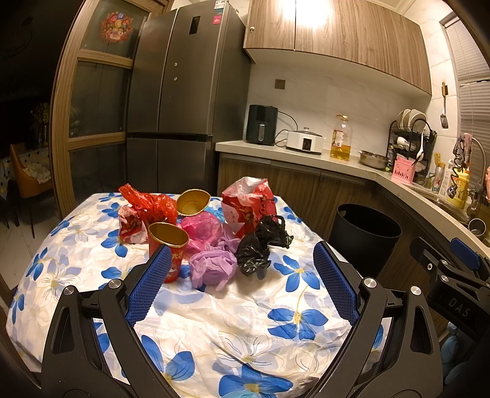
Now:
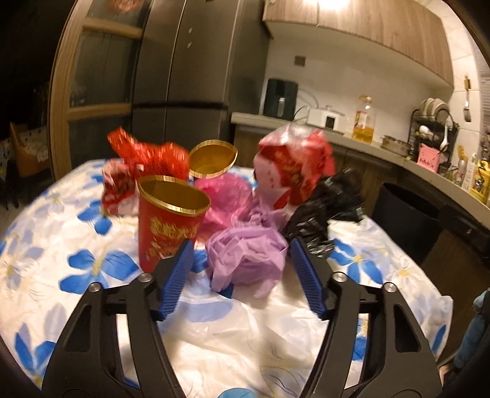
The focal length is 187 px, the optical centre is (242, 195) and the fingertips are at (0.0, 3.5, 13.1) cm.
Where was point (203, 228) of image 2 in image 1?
[188, 251]
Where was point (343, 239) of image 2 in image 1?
[291, 255]
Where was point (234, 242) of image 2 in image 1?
[202, 259]
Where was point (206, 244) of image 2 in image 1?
[189, 261]
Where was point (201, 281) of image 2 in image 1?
[187, 283]
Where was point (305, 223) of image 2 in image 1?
[247, 248]
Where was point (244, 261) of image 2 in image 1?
[208, 270]
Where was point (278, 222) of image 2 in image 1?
[235, 246]
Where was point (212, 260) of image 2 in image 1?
[192, 270]
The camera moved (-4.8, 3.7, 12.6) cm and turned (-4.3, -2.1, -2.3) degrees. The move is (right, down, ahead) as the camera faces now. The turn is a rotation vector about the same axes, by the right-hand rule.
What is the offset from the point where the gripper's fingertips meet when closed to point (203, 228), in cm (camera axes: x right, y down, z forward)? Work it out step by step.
Match in image 1: (188, 251)
Lens distortion: too large to triangulate
Depth by eye: about 21.7 cm
Right of the camera: about -4.7 cm
Down from the camera: about 4.0 cm
From the fingertips = (right, down, depth) - fingertips = (-4.7, 4.0, 21.7) - (0.0, 3.5, 13.1) = (-4.7, 0.5, 8.6) cm
Between the fingers? no
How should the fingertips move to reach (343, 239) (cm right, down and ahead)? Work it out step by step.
Match in image 1: (291, 255)
Lens distortion: too large to triangulate
Depth by eye: about 27.5 cm
Right of the camera: about 16.8 cm
Down from the camera: about 7.4 cm
From the fingertips = (right, down, depth) - fingertips = (16.8, 7.4, 27.5) - (0.0, 3.5, 13.1) = (16.8, 3.9, 14.4) cm
Between the fingers? no
